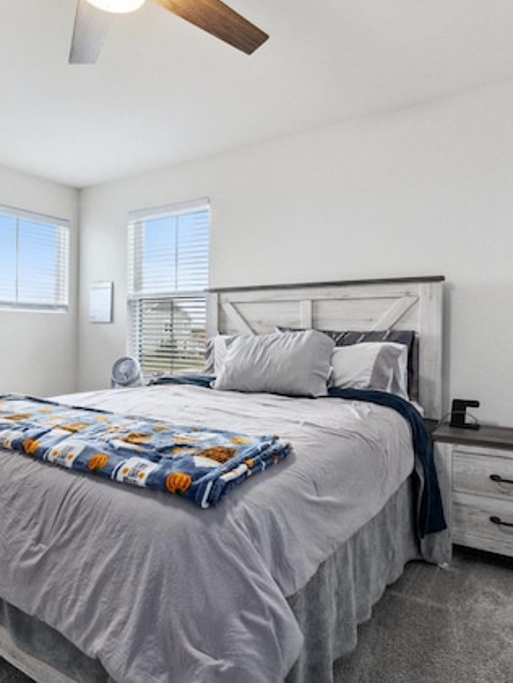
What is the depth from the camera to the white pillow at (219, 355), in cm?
344.5
